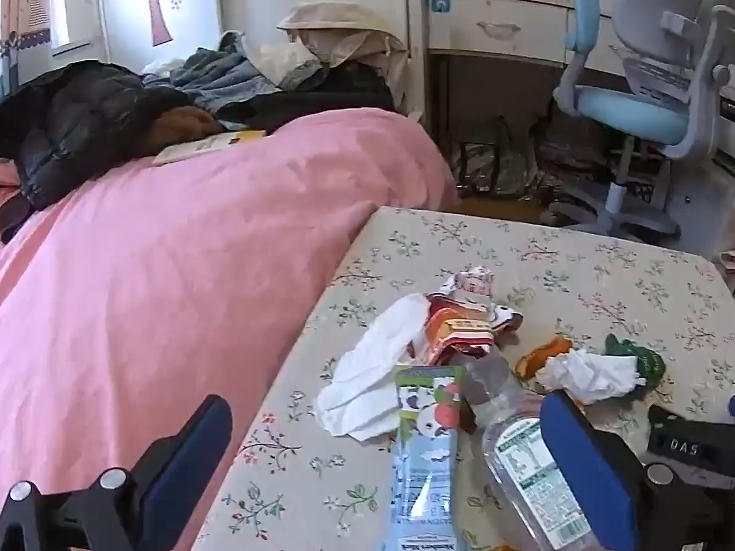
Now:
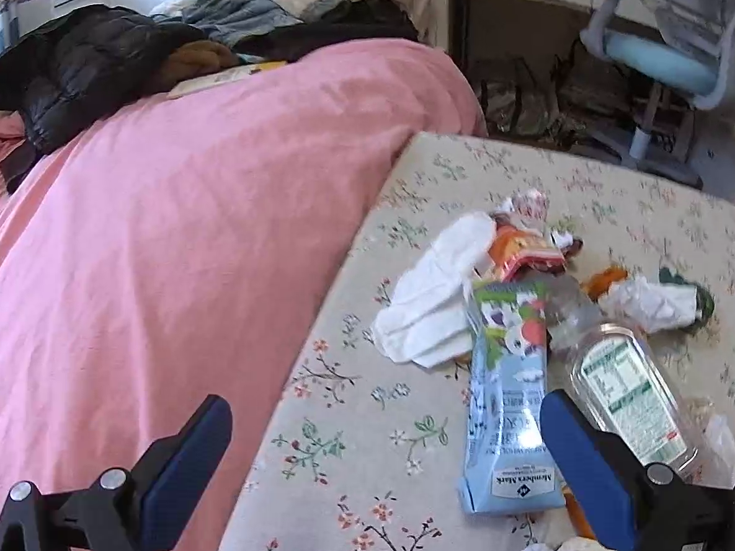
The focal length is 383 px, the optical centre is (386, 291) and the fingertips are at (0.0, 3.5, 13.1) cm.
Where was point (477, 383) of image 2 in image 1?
[399, 459]
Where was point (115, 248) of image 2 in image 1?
[94, 314]
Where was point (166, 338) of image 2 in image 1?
[133, 404]
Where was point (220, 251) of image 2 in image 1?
[183, 327]
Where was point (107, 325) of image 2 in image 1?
[85, 386]
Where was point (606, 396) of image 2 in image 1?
[519, 473]
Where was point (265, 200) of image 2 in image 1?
[226, 279]
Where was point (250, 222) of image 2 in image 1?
[211, 300]
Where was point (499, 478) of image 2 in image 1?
[404, 545]
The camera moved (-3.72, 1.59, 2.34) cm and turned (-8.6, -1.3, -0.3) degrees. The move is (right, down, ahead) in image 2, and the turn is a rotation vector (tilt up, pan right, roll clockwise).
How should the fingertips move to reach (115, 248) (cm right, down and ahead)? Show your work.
In image 1: (94, 314)
Lens distortion: too large to triangulate
Depth by eye ≈ 25.1 cm
Right of the camera ≈ -21.8 cm
Down from the camera ≈ -3.5 cm
Offset = (right, down, depth) − fingertips = (-21.8, -3.5, 25.1) − (0.0, 3.5, 13.1) = (-21.8, -7.0, 12.0) cm
Between the fingers? no
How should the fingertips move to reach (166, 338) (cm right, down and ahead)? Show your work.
In image 1: (133, 404)
Lens distortion: too large to triangulate
Depth by eye ≈ 21.1 cm
Right of the camera ≈ -13.8 cm
Down from the camera ≈ 2.9 cm
Offset = (right, down, depth) − fingertips = (-13.8, 2.9, 21.1) − (0.0, 3.5, 13.1) = (-13.8, -0.6, 8.0) cm
Between the fingers? no
